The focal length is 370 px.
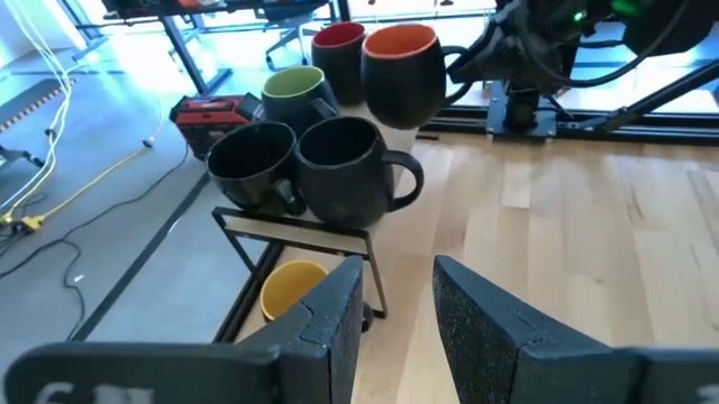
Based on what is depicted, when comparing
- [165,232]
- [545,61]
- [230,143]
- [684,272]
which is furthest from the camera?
[165,232]

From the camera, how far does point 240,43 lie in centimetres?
362.2

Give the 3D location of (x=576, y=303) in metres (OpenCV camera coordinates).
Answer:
(0.280, 0.128, 0.472)

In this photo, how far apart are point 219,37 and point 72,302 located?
10.218 ft

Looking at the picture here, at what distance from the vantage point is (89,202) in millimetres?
2116

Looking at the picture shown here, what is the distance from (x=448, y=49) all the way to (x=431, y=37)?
0.99 inches

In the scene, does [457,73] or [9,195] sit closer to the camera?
[457,73]

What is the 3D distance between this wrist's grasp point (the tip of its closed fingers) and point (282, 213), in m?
0.32

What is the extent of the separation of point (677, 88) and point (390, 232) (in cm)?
51.2

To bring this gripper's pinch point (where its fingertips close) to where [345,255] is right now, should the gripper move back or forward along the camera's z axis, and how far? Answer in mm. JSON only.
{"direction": "forward", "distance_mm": 292}

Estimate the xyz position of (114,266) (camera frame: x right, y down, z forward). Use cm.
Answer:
(-120.8, 29.6, 175.0)

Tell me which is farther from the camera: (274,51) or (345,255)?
(274,51)

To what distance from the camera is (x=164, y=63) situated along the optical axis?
3.42m

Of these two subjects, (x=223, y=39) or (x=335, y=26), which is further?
(x=223, y=39)

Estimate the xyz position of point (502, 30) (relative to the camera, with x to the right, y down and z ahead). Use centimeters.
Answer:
(14.8, -18.5, 38.3)

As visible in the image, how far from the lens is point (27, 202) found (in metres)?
2.17

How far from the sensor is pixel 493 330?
6.6 cm

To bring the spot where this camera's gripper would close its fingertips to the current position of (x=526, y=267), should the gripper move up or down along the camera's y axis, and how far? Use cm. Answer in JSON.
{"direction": "down", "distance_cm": 7.0}

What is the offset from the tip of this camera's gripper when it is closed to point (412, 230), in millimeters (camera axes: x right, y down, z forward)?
(72, 22, 488)

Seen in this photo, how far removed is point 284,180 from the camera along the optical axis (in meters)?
0.40

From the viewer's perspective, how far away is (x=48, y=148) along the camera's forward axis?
2454 millimetres

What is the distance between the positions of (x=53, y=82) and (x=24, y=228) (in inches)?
73.92

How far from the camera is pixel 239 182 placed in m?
0.38

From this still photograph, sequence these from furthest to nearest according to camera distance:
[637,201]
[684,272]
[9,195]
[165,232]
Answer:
[9,195], [165,232], [637,201], [684,272]

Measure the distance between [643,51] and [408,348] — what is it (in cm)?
39.8

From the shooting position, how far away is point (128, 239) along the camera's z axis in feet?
6.13

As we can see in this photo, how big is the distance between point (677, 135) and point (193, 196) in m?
2.05
